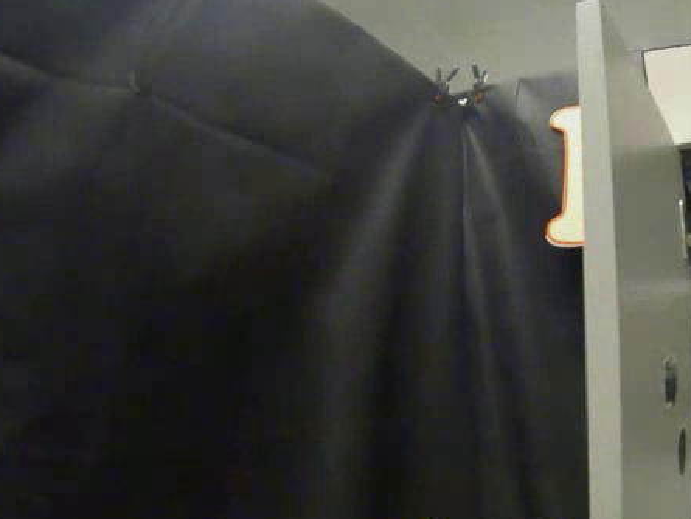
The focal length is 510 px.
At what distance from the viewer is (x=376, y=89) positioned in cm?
83.0

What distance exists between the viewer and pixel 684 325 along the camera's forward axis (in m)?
0.30

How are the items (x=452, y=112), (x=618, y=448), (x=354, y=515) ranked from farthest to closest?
(x=452, y=112), (x=354, y=515), (x=618, y=448)

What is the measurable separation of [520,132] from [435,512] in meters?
0.88

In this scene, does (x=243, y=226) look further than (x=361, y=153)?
No

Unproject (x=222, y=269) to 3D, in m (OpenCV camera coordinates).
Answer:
(-0.141, 0.009, 0.552)

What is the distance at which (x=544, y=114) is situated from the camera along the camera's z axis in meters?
0.95

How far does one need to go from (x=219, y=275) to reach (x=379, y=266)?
31.9cm

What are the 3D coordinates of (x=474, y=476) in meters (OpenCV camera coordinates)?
(0.236, 0.509, 0.919)

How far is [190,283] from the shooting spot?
51.6 cm

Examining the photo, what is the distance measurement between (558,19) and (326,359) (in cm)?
98.5

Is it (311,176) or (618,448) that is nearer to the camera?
(618,448)

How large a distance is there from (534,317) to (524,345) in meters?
0.07

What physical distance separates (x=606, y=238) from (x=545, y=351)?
2.448 ft

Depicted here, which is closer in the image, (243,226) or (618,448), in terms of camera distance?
(618,448)

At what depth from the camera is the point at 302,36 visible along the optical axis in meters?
0.67

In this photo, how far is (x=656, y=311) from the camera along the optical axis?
0.24 meters

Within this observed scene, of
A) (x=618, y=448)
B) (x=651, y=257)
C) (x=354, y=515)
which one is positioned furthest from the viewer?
(x=354, y=515)

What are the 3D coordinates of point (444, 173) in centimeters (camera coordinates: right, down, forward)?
(19.8, -20.4, 101.7)

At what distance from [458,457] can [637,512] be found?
0.78m

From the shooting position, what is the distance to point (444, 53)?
1194 millimetres

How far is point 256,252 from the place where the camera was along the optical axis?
597mm

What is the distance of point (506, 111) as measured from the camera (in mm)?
1022
